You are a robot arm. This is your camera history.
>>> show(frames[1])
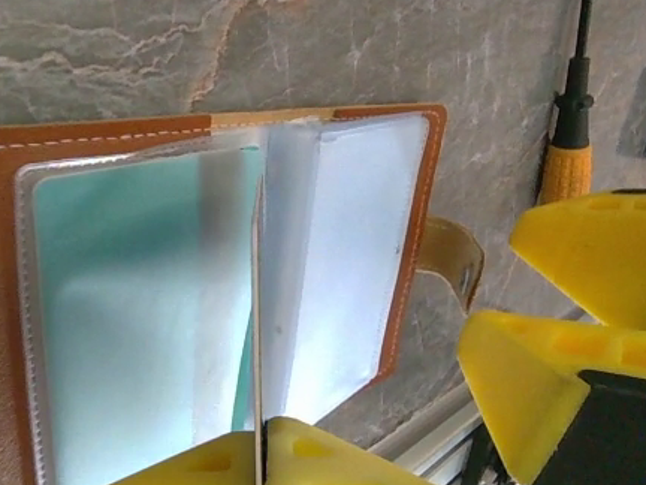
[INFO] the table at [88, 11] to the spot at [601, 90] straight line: 32cm
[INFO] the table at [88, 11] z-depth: 10cm
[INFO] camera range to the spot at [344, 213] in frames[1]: 16cm
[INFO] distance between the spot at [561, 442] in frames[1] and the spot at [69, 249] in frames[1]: 11cm
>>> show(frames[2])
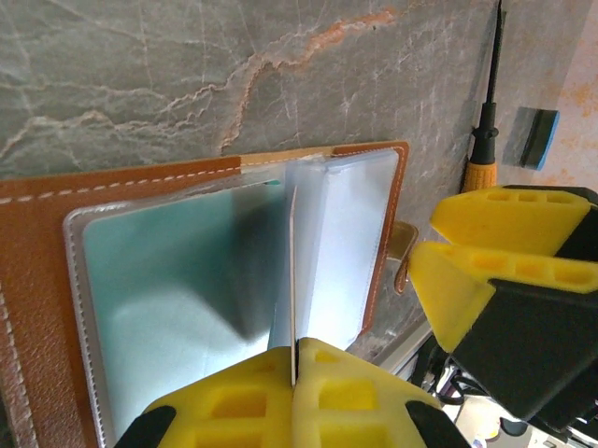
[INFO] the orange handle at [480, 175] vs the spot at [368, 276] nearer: the spot at [368, 276]
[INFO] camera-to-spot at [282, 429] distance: 6cm
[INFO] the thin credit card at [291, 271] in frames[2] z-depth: 11cm
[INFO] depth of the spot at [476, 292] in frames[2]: 12cm
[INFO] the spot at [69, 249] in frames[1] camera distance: 10cm
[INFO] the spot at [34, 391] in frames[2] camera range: 7cm
